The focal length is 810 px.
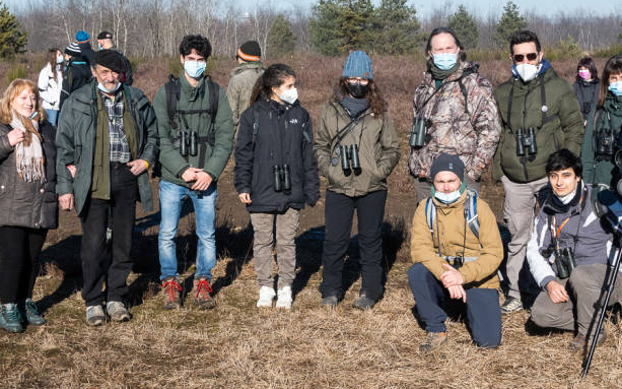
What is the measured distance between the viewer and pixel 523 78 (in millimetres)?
5657

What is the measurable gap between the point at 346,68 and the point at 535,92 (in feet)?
4.47

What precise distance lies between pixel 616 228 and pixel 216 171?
2.90m

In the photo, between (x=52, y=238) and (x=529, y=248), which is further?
(x=52, y=238)

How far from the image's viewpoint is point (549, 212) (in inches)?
206

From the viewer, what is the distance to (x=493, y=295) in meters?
5.11

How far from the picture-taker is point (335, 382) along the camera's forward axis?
15.4 feet

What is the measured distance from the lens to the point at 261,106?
603 centimetres

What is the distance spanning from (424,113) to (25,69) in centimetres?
2305

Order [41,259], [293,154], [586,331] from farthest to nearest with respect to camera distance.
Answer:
[41,259] > [293,154] > [586,331]

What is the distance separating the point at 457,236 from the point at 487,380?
0.98 meters

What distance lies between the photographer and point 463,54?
572 cm

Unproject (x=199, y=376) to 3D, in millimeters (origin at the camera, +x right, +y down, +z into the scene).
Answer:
(-653, 1069, 4911)

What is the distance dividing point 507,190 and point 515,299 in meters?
0.82

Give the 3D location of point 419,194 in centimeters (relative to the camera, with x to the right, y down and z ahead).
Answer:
(80, 0, 592)

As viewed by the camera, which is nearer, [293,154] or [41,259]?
[293,154]

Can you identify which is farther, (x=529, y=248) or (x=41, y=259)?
(x=41, y=259)

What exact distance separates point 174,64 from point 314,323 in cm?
2116

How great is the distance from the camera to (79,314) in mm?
6238

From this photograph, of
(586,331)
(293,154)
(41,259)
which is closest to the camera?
(586,331)

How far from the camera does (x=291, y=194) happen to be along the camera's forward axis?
601cm

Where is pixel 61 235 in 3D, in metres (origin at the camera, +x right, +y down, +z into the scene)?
(-2.63, 0.42, 8.86)

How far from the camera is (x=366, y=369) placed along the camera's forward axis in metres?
4.86
